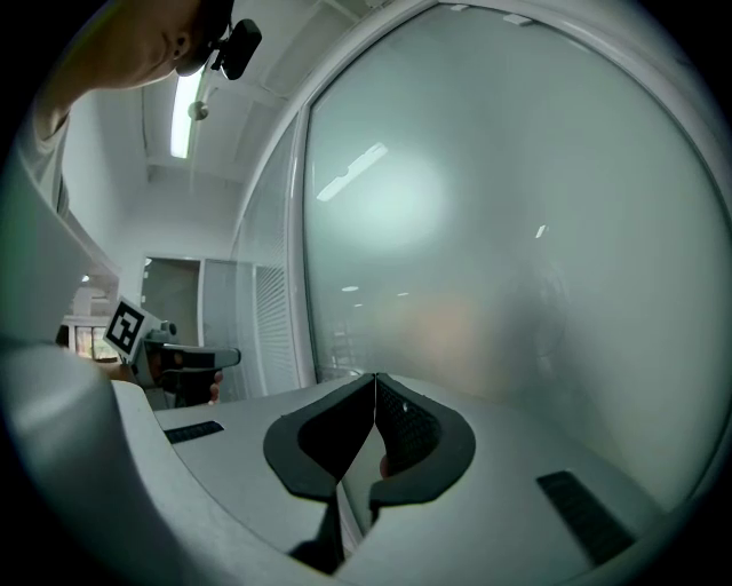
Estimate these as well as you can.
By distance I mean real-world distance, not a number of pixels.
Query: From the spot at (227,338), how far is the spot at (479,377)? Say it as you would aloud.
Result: One hundred six inches
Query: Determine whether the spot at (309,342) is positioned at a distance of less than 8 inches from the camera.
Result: No
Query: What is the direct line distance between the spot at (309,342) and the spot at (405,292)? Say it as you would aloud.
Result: Twelve inches
